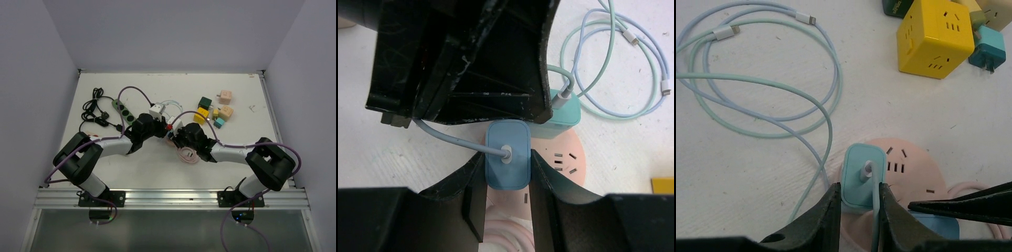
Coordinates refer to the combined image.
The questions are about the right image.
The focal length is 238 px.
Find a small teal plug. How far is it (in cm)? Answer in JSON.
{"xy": [986, 52], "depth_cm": 29.3}
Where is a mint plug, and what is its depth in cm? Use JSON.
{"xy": [861, 180], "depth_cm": 14.7}
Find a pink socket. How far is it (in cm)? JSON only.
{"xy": [910, 170], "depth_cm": 20.6}
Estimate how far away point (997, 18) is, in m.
0.307
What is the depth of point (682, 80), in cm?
19.7
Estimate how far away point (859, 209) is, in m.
0.146
